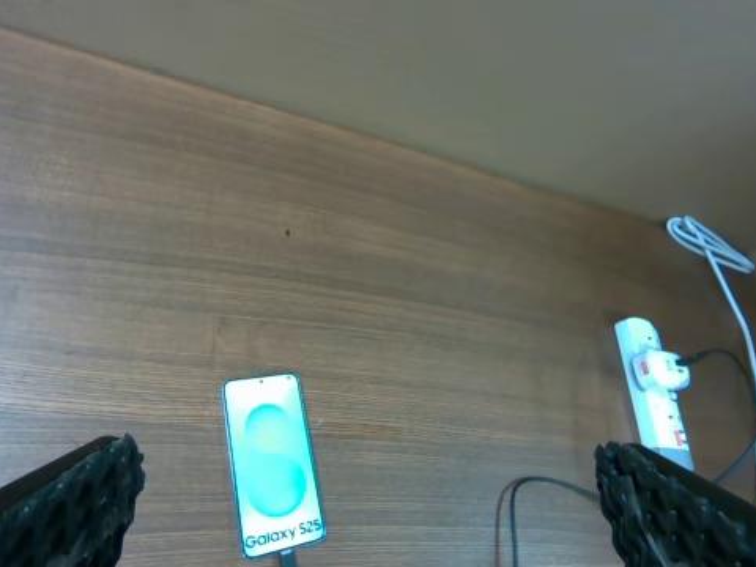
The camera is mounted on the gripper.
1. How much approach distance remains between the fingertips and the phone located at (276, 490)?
237 millimeters in the pointing direction.
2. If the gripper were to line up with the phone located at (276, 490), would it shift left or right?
Left, judging by the image.
